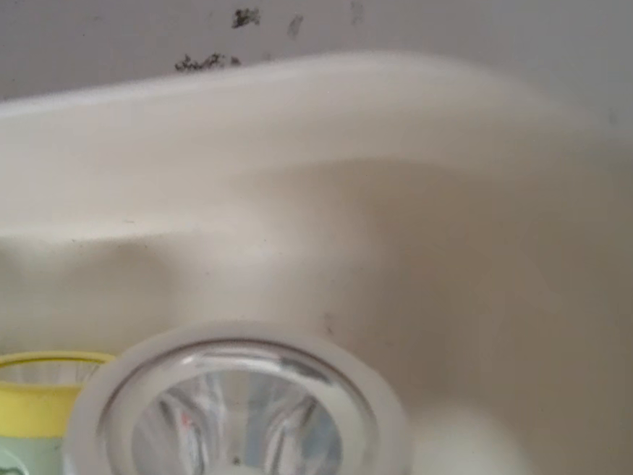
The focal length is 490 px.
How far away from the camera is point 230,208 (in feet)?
0.474

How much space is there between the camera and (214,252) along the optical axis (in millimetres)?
143

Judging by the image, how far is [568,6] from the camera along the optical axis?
0.146 m

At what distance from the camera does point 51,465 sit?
0.098 m

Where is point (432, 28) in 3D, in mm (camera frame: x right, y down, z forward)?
(30, -52, 148)

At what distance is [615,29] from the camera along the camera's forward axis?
0.145m

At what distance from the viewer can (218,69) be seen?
15.1 centimetres

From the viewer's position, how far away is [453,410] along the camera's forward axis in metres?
0.135

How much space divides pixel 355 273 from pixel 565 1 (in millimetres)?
83

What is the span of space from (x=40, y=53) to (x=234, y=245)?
0.091m

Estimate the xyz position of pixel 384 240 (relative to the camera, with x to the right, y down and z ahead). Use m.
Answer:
(0.018, 0.002, 0.142)

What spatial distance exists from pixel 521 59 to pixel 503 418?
0.088m

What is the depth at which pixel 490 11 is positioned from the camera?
147mm

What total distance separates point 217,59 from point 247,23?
0.013 m

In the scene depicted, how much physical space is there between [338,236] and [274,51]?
0.054 meters

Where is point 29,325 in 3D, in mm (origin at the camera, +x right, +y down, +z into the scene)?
(-95, 27, 145)

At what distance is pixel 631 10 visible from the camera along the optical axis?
14.5 cm
